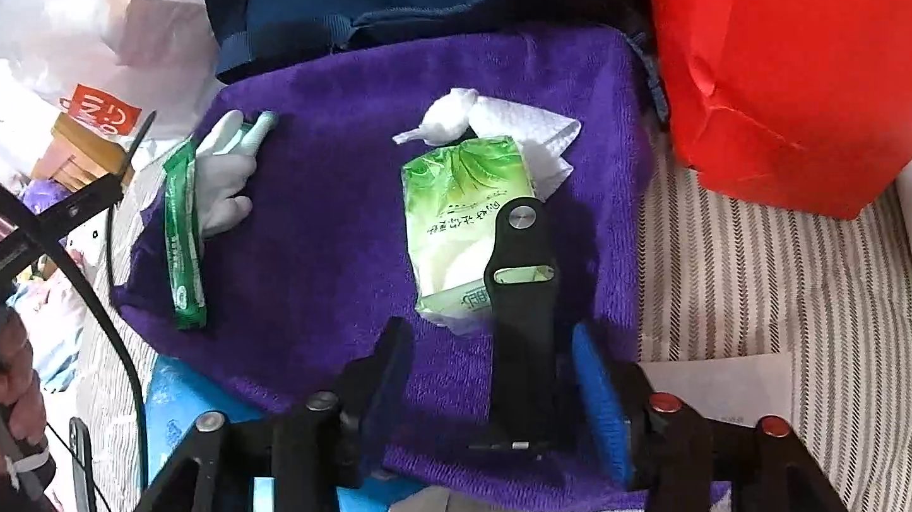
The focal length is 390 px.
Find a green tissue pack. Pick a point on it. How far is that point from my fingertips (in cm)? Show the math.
Where the fingertips would meet: pixel (496, 334), depth ≈ 12.9 cm
Green tissue pack: pixel (459, 221), depth ≈ 15.2 cm
Forward = object depth - fingertip depth = 15.2 - 12.9 = 2.3 cm
Right of the fingertips ≈ -1.4 cm
Down from the fingertips ≈ -3.9 cm
Straight-line distance = √(forward² + right² + down²) = √(2.3² + (-1.4)² + (-3.9)²) = 4.7 cm
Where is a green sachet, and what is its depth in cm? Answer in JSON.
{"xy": [183, 234], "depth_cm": 20.0}
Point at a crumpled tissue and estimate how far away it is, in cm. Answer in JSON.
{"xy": [485, 120], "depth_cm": 18.2}
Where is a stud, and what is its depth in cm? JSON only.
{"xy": [522, 217], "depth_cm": 14.8}
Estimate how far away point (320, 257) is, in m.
0.20
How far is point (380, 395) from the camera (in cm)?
8.2
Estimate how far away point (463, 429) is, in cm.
13.9
